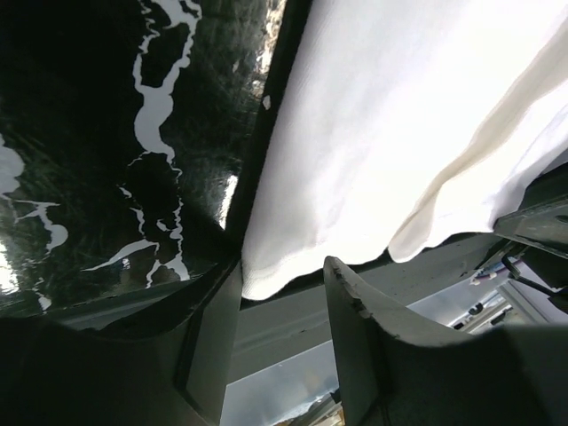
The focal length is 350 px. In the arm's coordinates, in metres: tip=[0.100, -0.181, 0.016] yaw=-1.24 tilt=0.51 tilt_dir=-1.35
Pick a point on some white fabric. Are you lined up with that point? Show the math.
White fabric: at (422, 113)
Where the gripper would land: (280, 261)
Gap right in the picture ≈ 0.063 m
Gap up in the picture ≈ 0.051 m
Picture right, in the arm's axes = (cos(yaw), sin(yaw)) = (cos(-1.24), sin(-1.24)) = (0.325, -0.946)
Picture up, in the arm's axes = (-sin(yaw), cos(yaw)) = (0.946, 0.325)
Move = gap right × picture right + gap up × picture up = 0.063 × (0.325, -0.946) + 0.051 × (0.946, 0.325) = (0.069, -0.043) m
Goal = tip + move = (0.100, -0.181) + (0.069, -0.043) = (0.169, -0.224) m
Distance to move = √(0.069² + (-0.043)²) = 0.081 m
Lined up (within 0.02 m)? 0.081 ≥ 0.02, so no
